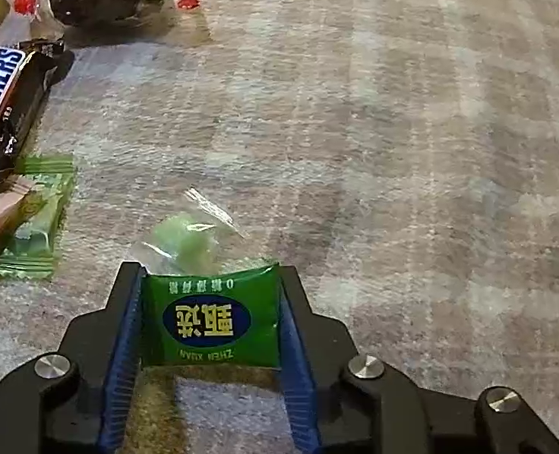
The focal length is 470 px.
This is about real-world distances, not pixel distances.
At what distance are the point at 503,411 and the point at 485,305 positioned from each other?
65mm

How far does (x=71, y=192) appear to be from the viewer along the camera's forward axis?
14.5cm

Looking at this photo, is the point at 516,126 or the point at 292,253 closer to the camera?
the point at 292,253

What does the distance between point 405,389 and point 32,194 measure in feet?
0.410

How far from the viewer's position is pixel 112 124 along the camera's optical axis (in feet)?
0.525

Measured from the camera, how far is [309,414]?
77 mm

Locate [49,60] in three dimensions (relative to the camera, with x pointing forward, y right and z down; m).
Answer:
(0.165, -0.093, -0.067)

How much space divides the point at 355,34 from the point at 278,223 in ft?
0.335

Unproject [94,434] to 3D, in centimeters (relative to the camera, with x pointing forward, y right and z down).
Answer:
(6.5, -2.7, 3.4)

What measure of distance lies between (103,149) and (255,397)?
9.9 cm

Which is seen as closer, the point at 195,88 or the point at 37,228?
the point at 37,228

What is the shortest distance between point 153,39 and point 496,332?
6.86 inches

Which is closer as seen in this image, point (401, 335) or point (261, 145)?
point (401, 335)

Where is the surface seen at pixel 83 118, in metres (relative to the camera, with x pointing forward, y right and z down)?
(0.161, -0.073, -0.040)

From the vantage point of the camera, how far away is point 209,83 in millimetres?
173

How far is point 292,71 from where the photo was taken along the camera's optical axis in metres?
0.178

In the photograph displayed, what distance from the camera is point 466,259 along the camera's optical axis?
0.140m

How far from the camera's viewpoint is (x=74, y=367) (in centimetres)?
7.3

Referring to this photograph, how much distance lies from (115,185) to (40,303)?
0.154 ft

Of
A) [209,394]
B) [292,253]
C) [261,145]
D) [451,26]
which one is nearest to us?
[209,394]

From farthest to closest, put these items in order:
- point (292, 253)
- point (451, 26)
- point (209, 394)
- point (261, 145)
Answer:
point (451, 26)
point (261, 145)
point (292, 253)
point (209, 394)

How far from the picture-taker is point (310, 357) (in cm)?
8.5

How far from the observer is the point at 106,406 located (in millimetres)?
70
